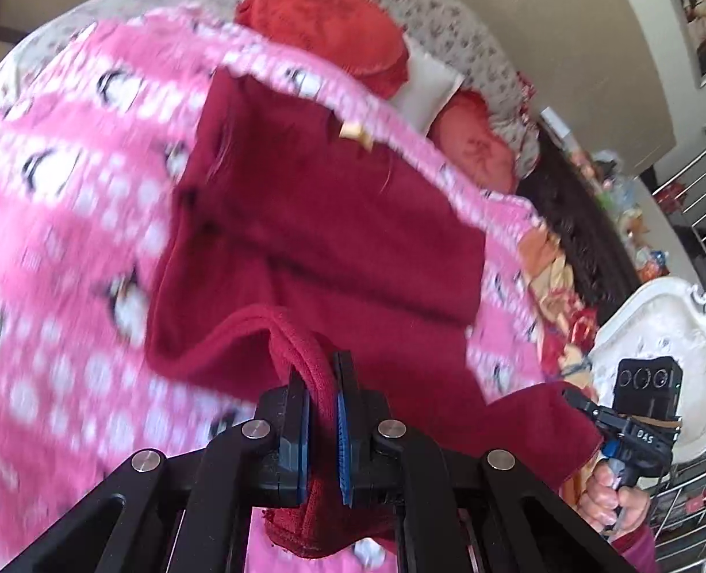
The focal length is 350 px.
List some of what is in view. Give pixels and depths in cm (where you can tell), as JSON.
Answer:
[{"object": "small tan label", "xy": [353, 131], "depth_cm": 40.7}, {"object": "white ornate chair", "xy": [668, 339]}, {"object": "dark red garment", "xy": [323, 225], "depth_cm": 33.3}, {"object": "pink penguin blanket", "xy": [35, 246], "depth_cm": 15.6}]

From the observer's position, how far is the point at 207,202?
0.247m

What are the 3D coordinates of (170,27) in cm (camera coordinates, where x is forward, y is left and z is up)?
(36.7, 25.9, 38.4)

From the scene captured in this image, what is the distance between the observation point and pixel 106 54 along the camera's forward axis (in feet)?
0.802

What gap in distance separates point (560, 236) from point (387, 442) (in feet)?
4.979

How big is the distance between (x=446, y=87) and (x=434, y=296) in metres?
0.786

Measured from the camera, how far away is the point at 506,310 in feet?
1.733

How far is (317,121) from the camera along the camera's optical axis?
1.220 feet

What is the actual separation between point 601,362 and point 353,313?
816mm

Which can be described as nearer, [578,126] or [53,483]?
[53,483]

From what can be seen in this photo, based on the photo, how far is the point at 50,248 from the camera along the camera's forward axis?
0.536ft

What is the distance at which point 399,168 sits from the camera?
444 millimetres

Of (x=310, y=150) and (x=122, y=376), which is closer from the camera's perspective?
(x=122, y=376)

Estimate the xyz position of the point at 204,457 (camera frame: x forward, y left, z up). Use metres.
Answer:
(0.067, 0.032, -0.038)

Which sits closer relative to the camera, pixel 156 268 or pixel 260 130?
pixel 156 268

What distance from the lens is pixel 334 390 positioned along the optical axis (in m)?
0.101

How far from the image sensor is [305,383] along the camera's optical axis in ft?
0.338

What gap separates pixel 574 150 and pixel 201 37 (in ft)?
5.287
